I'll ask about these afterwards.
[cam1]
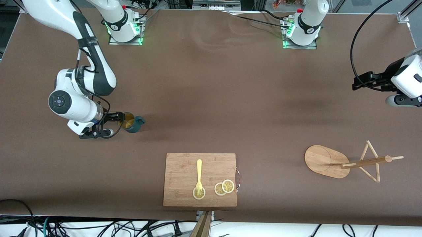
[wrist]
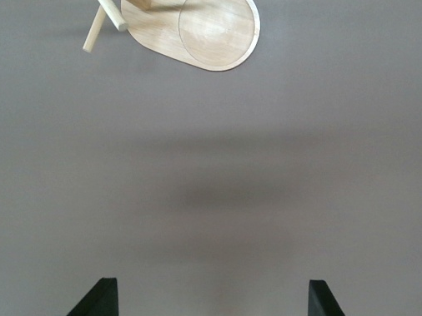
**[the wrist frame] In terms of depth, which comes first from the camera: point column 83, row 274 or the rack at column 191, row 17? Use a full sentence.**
Of the two, point column 83, row 274 and the rack at column 191, row 17, the one nearest the camera is the rack at column 191, row 17.

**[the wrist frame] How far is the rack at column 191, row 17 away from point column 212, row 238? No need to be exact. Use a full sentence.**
The vector from the rack at column 191, row 17 to point column 212, row 238 has a length of 39 centimeters.

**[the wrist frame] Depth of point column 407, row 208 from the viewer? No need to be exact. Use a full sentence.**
Seen from the camera, point column 407, row 208 lies at a depth of 57 centimeters.

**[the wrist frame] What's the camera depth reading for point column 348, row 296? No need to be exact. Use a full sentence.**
In camera coordinates, point column 348, row 296 has a depth of 63 centimeters.

